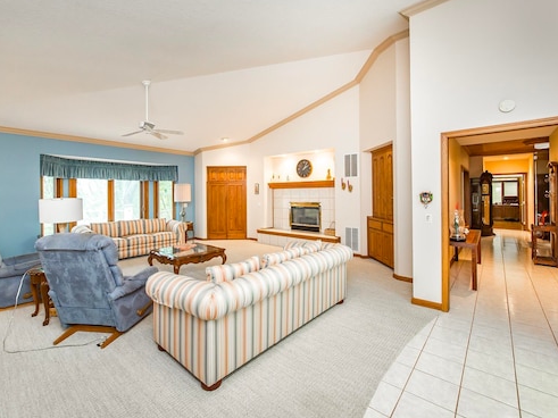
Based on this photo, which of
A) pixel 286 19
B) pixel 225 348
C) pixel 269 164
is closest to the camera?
pixel 225 348

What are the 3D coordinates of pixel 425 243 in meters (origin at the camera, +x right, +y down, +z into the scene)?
(1.76, 0.41, 3.42)

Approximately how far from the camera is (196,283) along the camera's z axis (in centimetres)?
214

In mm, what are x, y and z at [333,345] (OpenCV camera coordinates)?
(491, 1245, 2601)

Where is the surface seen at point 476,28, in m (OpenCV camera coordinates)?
(2.12, -1.94, 2.96)

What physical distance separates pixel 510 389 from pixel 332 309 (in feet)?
5.45

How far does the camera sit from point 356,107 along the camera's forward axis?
19.1 feet

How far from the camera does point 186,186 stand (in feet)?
25.9

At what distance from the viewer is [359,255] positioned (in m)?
5.95

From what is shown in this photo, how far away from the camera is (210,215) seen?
8420mm

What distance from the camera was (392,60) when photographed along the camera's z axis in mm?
4303

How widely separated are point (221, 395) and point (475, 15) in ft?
14.2

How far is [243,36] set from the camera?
125 inches

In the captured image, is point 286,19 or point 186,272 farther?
point 186,272

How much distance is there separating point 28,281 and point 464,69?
5.79 meters

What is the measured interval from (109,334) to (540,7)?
527cm

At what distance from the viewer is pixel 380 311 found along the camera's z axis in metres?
3.33

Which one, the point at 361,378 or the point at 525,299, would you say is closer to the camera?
the point at 361,378

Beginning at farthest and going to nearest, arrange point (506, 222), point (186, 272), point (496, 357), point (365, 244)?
point (506, 222) → point (365, 244) → point (186, 272) → point (496, 357)

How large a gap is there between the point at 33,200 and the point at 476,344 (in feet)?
25.7

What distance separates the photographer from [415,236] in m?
3.51

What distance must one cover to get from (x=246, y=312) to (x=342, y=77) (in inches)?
193
